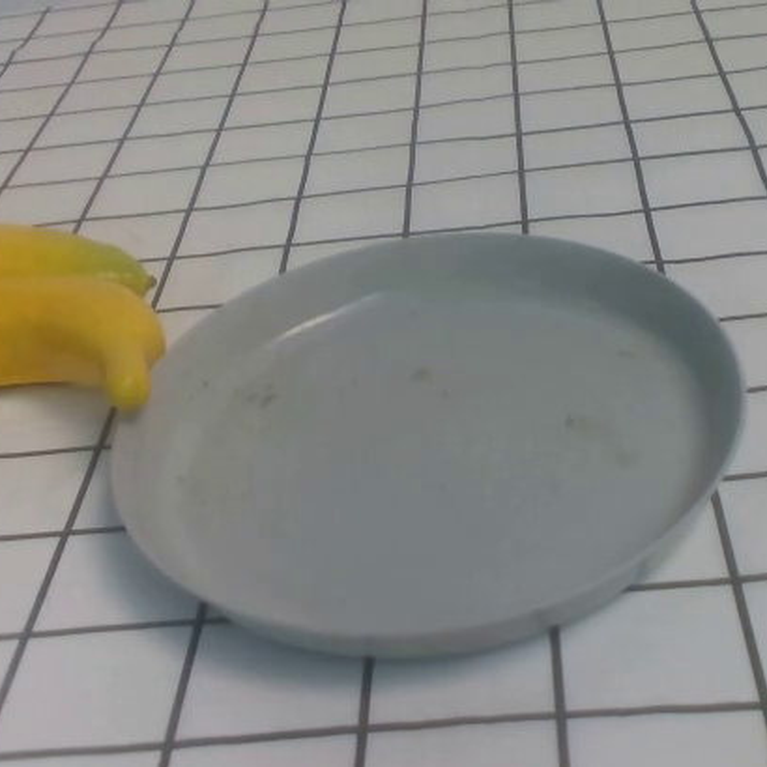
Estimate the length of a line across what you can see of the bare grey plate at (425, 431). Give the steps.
Real size ≈ 18.6 cm
Edges: (112, 491), (744, 401)
Size in pixels = √((744 − 112)² + (491 − 401)²) = 638 px
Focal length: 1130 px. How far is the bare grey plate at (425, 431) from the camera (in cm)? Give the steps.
Depth = focal length × real size ÷ size in pixels = 1130 × 18.6 ÷ 638 = 32.9 cm
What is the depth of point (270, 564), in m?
0.325
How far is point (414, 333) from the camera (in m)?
0.403
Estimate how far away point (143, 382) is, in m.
0.350
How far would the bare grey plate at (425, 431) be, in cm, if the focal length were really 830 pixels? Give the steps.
Depth = focal length × real size ÷ size in pixels = 830 × 18.6 ÷ 638 = 24.2 cm
